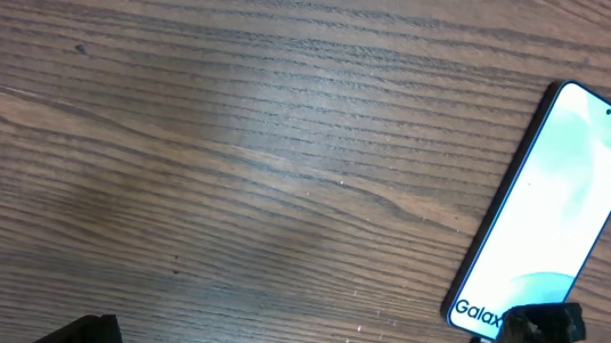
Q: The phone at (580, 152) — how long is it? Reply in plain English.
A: Measured end to end, the phone at (580, 152) is approximately 15.7 centimeters.
